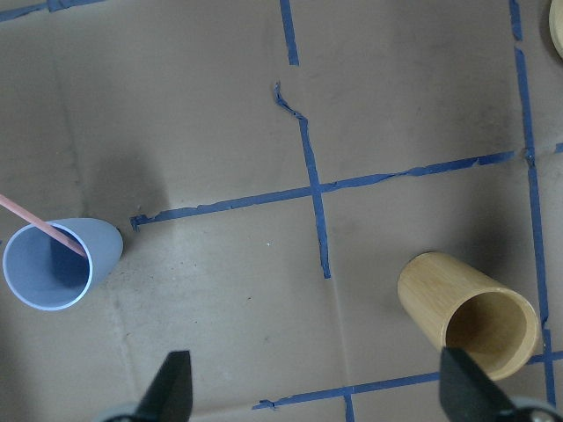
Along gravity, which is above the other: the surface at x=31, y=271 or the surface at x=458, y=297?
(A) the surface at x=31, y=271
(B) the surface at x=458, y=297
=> (B) the surface at x=458, y=297
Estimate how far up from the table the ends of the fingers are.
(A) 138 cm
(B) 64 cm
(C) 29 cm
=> (C) 29 cm
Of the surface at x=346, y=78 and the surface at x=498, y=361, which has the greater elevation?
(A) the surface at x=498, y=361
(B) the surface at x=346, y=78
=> (A) the surface at x=498, y=361
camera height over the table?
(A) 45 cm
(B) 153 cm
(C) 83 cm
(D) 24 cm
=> (A) 45 cm
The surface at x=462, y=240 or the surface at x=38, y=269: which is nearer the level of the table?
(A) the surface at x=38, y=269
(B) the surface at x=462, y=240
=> (B) the surface at x=462, y=240
